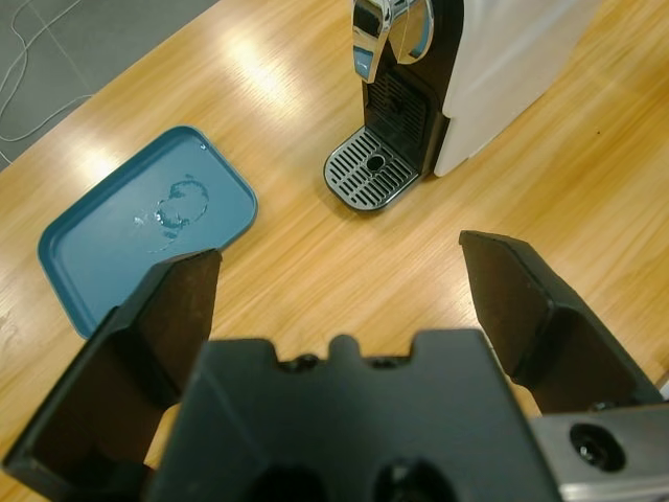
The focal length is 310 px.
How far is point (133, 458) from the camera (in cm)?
7.3
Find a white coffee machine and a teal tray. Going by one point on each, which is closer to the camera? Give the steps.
White coffee machine: pixel (502, 52), depth ≈ 20.3 cm
Teal tray: pixel (95, 263), depth ≈ 35.3 cm
Comparison: 20.3 < 35.3
Closer: white coffee machine
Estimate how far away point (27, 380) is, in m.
0.330
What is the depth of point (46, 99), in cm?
144.6
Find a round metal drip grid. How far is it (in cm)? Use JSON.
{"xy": [371, 167], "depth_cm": 32.0}
